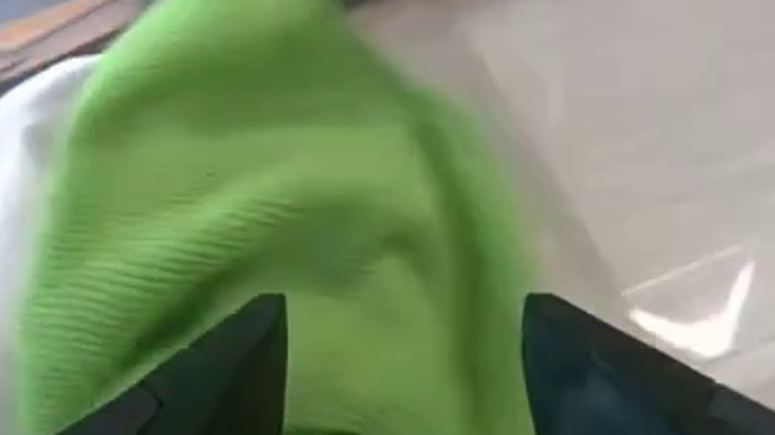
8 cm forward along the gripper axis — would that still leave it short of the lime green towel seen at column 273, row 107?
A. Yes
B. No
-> B. No
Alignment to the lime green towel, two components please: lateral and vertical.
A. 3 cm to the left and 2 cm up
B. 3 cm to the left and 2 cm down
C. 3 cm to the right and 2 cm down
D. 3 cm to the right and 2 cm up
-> A. 3 cm to the left and 2 cm up
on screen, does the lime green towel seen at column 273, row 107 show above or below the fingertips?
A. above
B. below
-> A. above
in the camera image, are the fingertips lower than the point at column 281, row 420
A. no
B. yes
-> A. no
